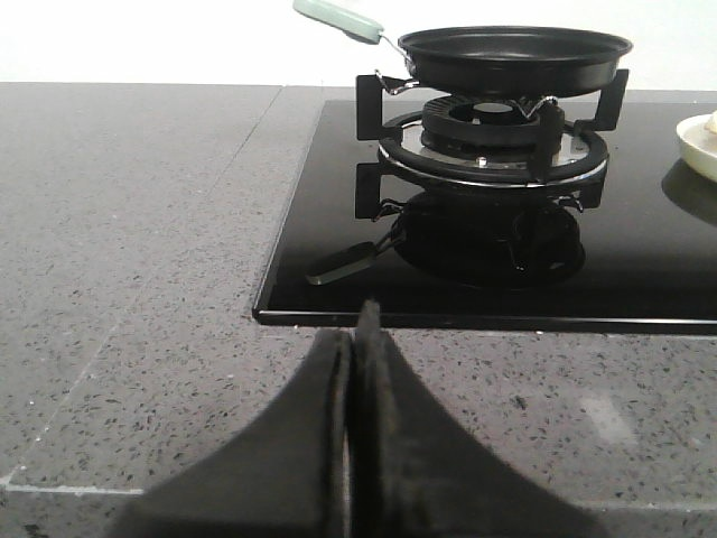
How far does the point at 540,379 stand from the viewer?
213 millimetres

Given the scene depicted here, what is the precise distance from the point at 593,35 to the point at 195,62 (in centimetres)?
46.6

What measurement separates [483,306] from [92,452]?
0.166 metres

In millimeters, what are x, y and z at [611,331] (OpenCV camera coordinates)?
(109, 38, 241)

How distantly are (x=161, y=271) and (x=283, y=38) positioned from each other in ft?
1.537

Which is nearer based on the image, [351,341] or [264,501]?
[264,501]

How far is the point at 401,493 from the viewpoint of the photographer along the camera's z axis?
6.5 cm

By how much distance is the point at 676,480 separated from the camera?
173 mm

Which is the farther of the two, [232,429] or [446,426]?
[232,429]

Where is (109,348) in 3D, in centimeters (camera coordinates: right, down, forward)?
(-10.4, 4.3, 23.0)

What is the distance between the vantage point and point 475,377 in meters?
0.214

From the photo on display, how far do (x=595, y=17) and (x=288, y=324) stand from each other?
0.599 metres

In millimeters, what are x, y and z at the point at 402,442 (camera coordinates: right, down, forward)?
(6, 26, 74)

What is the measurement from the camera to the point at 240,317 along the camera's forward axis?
0.250 meters

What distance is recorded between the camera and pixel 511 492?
0.063 m

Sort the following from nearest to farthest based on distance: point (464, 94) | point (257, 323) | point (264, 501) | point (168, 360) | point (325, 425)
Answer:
point (264, 501), point (325, 425), point (168, 360), point (257, 323), point (464, 94)

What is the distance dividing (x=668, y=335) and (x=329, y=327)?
0.147 meters

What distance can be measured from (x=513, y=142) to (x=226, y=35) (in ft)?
1.410

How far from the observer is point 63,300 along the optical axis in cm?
26.2

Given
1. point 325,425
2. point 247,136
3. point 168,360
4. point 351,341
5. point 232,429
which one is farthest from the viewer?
point 247,136

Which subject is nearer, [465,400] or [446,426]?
[446,426]

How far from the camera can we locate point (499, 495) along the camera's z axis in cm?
6.2

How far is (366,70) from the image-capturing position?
69.2 centimetres
